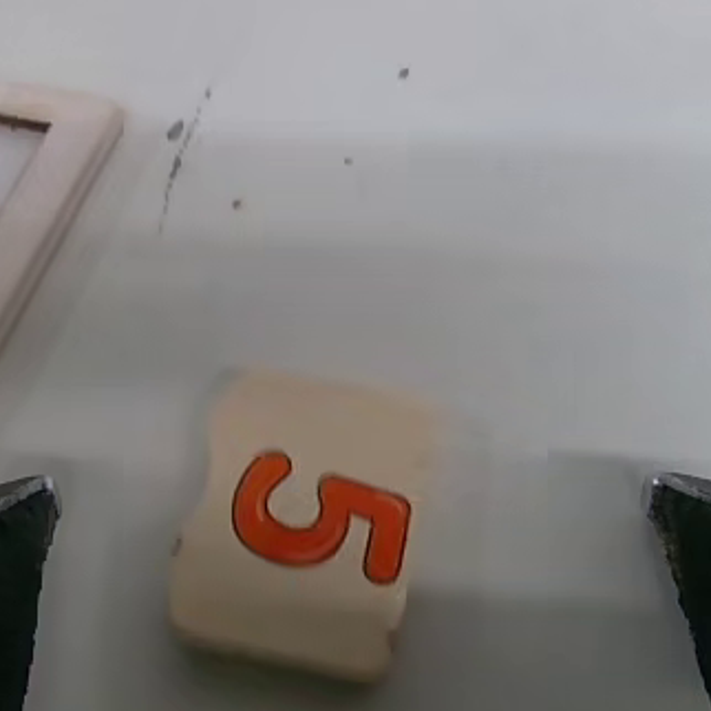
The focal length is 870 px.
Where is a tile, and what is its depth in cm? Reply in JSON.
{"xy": [292, 561], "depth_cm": 10.3}
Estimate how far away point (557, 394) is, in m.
0.113
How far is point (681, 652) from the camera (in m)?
0.096
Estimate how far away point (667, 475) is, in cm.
10.4
